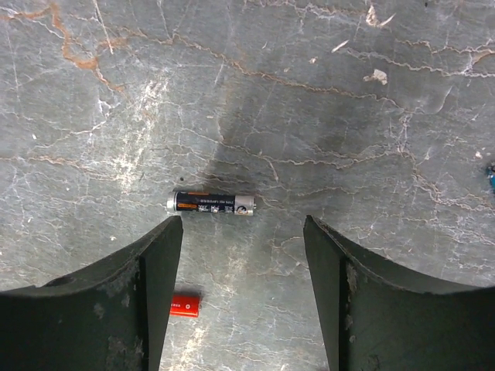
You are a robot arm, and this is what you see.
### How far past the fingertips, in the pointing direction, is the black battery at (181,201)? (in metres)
Around 0.006 m

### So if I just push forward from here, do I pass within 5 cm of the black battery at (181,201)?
Yep

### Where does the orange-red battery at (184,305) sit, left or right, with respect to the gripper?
Left

